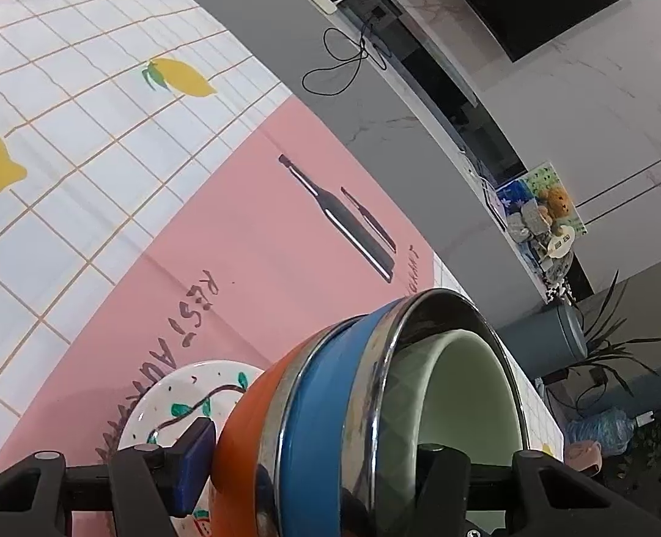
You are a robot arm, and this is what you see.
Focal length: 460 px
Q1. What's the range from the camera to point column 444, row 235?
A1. 66.9 inches

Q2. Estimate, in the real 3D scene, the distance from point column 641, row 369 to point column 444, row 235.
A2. 59.9 inches

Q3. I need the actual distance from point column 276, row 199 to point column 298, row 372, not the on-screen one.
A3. 12.1 inches

